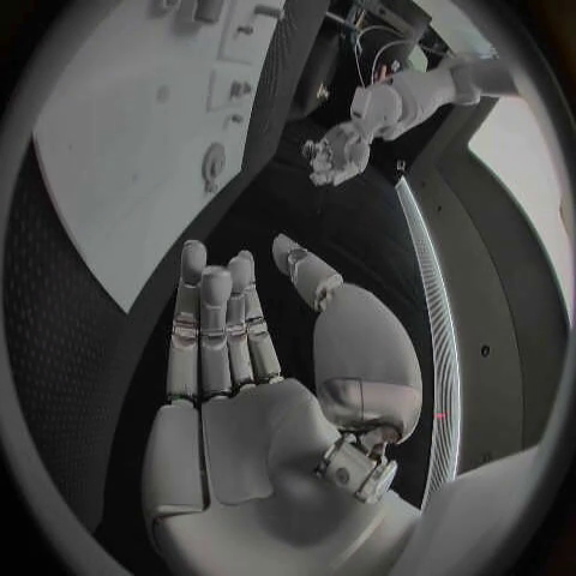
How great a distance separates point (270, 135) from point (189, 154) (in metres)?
0.452

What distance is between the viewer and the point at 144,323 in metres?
0.230

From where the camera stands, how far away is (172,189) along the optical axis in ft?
0.608

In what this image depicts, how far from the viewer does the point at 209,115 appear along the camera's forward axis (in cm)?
17.9

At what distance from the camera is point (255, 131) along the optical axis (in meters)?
0.371

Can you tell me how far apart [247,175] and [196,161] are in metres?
0.313

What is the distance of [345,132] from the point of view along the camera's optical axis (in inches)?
13.18

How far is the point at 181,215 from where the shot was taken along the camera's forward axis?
239mm

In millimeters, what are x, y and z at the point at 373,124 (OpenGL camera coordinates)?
(214, 308, -272)

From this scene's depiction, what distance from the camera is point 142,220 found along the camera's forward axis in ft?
0.496

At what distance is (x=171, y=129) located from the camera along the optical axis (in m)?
0.130

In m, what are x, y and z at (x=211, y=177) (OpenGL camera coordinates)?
(-0.135, 0.166, -0.260)

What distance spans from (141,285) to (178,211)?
0.370 ft

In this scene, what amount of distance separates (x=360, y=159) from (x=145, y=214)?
42.8cm

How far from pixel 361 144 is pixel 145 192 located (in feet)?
1.452

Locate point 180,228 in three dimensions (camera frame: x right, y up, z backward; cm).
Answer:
(-18.6, 8.4, -25.1)

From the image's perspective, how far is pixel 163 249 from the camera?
0.223m
